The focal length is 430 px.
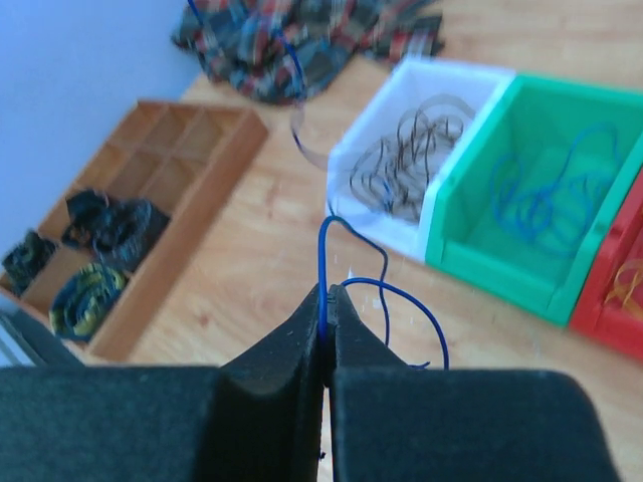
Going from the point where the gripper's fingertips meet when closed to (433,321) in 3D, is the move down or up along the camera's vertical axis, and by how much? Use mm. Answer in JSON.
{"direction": "down", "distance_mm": 51}

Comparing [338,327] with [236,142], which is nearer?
[338,327]

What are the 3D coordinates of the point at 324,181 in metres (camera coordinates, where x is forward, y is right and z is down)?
(0.514, 0.004, -0.071)

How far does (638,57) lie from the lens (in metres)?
0.416

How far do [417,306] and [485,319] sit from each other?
0.060 metres

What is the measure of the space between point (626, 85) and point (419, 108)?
0.669ft

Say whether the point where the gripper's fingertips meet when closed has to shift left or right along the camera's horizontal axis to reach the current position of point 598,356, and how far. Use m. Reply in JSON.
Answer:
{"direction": "right", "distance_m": 0.201}

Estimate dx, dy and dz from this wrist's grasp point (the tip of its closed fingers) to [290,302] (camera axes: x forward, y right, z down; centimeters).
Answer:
(29.6, -3.4, 4.4)

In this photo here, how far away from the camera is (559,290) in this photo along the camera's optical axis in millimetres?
293

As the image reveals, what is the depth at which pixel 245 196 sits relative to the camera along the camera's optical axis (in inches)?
21.94

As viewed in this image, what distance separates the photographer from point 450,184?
34.0 centimetres

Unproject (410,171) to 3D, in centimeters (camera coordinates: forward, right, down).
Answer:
(45.6, 9.5, -7.4)

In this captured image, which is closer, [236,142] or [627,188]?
[627,188]

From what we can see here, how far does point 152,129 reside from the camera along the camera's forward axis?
0.650m

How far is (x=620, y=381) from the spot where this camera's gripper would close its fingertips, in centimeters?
26.6

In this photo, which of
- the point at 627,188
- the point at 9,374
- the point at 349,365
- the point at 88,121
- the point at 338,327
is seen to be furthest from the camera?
the point at 88,121

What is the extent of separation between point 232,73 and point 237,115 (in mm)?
104

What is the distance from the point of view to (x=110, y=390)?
0.110 feet

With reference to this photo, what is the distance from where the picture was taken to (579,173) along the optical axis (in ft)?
1.243

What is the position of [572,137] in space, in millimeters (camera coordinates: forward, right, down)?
(373, 226, -94)

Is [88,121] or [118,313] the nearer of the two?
[118,313]

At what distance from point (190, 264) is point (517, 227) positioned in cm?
37.4

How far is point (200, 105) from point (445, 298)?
44.3 centimetres

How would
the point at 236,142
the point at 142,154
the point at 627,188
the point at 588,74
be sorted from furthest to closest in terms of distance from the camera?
the point at 142,154, the point at 236,142, the point at 588,74, the point at 627,188

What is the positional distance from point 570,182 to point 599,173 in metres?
0.025

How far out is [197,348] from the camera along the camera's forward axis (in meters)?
0.467

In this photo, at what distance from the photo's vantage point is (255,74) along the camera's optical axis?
0.667 meters
